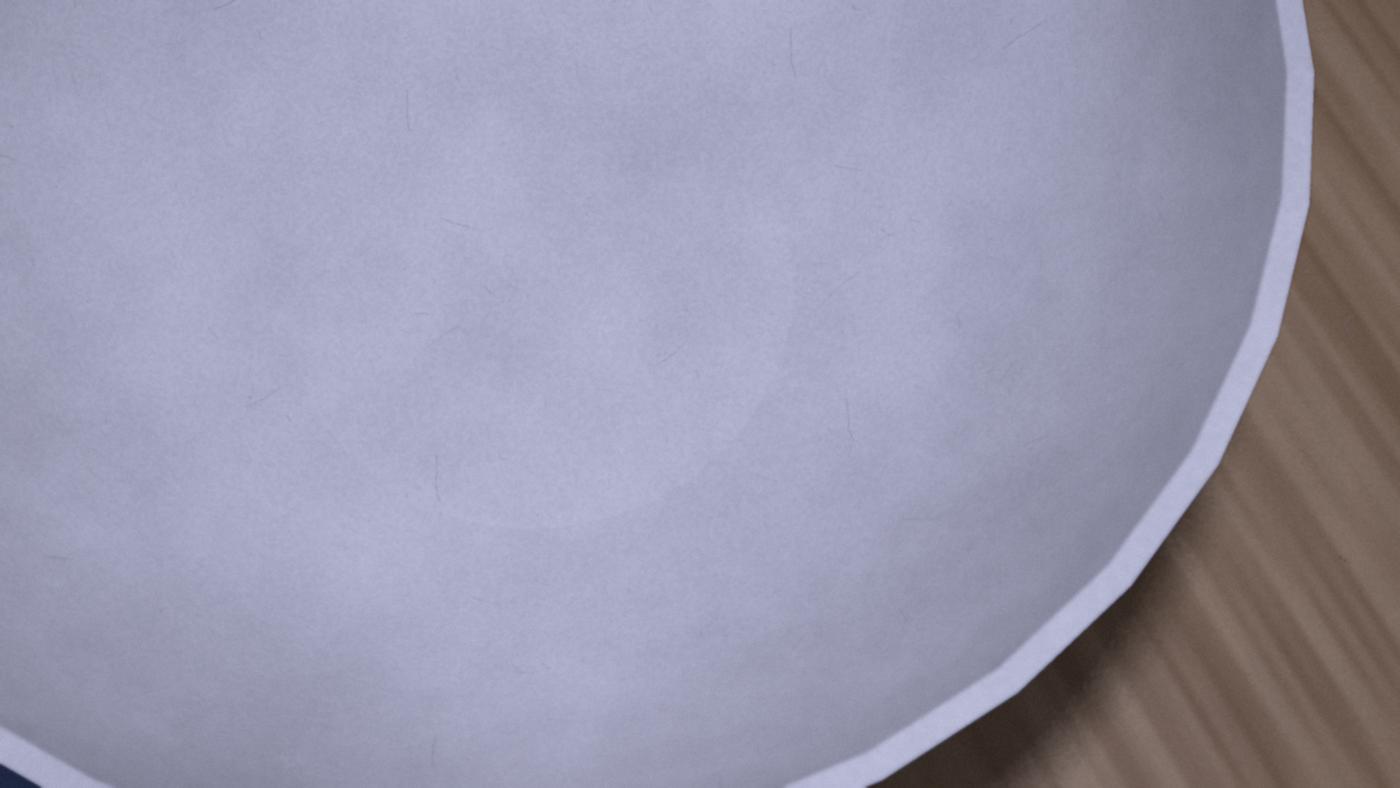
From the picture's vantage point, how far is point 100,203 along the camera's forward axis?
275 mm

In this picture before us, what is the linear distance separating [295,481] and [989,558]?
101 mm

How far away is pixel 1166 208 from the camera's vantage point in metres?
0.240

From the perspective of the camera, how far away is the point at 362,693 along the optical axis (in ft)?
0.805

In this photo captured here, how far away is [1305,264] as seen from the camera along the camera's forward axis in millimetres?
289

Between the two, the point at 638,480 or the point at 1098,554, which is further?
the point at 638,480

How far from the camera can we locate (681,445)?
276 millimetres

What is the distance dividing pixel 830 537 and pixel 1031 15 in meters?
0.078

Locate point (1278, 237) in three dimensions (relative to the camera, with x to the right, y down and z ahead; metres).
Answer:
(0.063, -0.017, 0.208)

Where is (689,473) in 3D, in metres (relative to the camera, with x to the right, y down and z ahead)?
(-0.002, 0.012, 0.275)

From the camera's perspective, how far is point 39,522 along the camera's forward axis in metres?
0.244

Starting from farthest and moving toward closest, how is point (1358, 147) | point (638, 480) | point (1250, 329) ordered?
point (1358, 147) > point (638, 480) > point (1250, 329)

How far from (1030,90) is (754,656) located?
0.291 ft

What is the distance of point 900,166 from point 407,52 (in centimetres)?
7.9

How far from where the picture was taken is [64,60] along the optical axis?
0.272m

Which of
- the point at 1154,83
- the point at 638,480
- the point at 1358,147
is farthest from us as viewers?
the point at 1358,147

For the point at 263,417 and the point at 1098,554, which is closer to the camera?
the point at 1098,554

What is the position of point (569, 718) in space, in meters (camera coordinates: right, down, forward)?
(-0.017, 0.042, 0.243)

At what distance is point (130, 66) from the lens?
279 mm

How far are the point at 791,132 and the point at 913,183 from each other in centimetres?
2.2

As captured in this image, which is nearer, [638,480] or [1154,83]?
[1154,83]

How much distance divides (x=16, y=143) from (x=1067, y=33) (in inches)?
5.80

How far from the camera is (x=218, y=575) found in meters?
0.256
